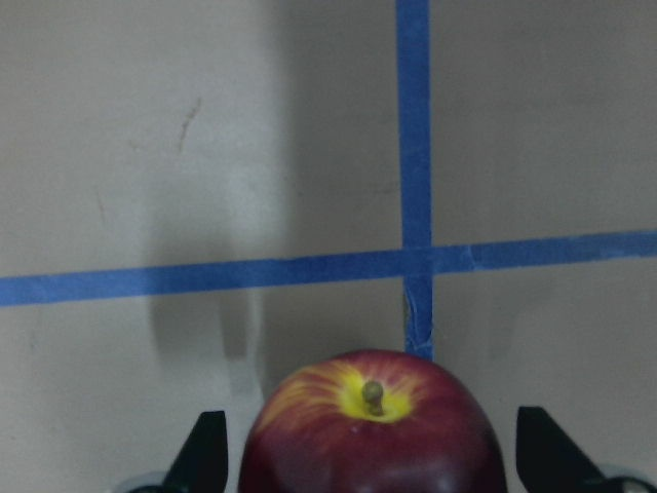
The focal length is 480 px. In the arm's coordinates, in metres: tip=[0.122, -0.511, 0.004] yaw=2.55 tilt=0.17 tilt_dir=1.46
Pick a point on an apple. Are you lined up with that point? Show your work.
Apple: pixel (365, 420)
Going straight down, the gripper lands at: (368, 419)
Error right in the picture ≈ -0.004 m
Error up in the picture ≈ 0.011 m
Picture right, in the arm's axes = (cos(yaw), sin(yaw)) = (cos(2.55), sin(2.55)) = (-0.830, 0.558)
Picture up, in the arm's axes = (-sin(yaw), cos(yaw)) = (-0.558, -0.830)
Move = error right · picture right + error up · picture up = -0.004 · (-0.830, 0.558) + 0.011 · (-0.558, -0.830) = (-0.003, -0.011) m
New position = tip + move = (0.122, -0.511) + (-0.003, -0.011) = (0.119, -0.522) m
Distance to move = √((-0.003)² + (-0.011)²) = 0.011 m
Lined up (within 0.02 m)? 0.011 < 0.02, so yes
